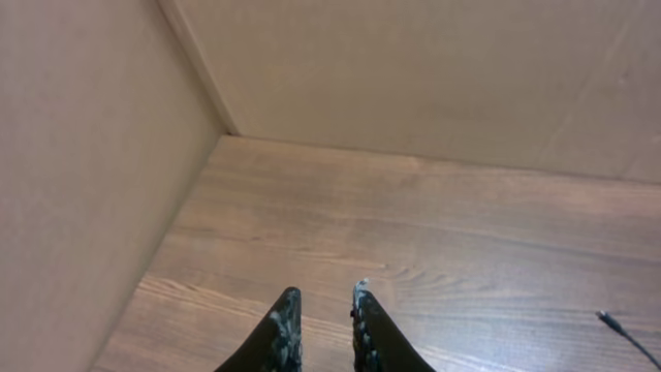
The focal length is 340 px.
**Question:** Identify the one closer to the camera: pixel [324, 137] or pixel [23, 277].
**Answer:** Pixel [23, 277]

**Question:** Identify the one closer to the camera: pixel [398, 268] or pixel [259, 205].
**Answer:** Pixel [398, 268]

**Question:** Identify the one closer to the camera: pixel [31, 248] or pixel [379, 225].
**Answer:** Pixel [31, 248]

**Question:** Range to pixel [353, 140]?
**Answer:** 75.8 cm

